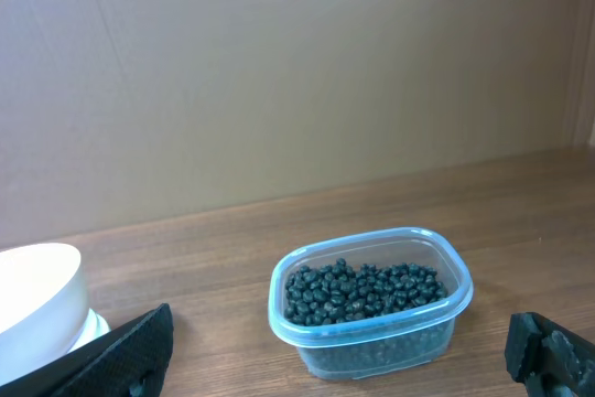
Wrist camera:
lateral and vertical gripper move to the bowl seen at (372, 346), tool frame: Right 0.8 in, down 5.4 in.
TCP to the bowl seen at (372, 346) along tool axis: 4.7 in.
